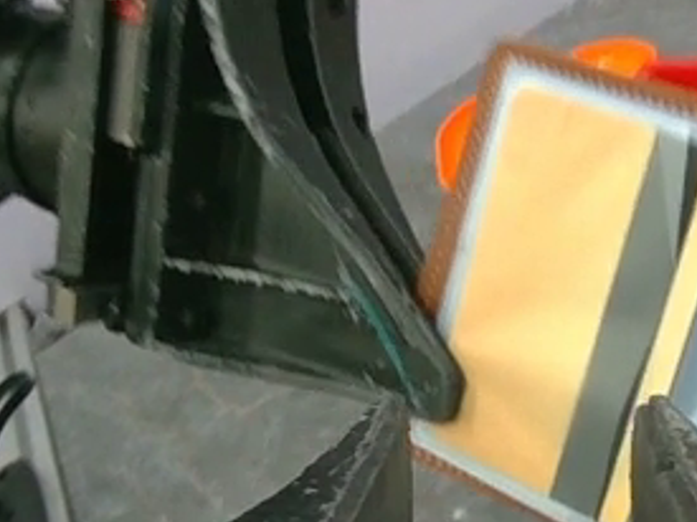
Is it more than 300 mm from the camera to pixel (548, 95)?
no

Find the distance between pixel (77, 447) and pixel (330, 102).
425 mm

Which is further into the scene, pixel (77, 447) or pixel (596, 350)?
pixel (77, 447)

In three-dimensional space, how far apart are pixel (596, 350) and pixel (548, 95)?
56 mm

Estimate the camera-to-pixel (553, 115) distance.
230 mm

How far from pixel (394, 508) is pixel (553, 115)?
133 mm

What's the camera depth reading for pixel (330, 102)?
283 mm

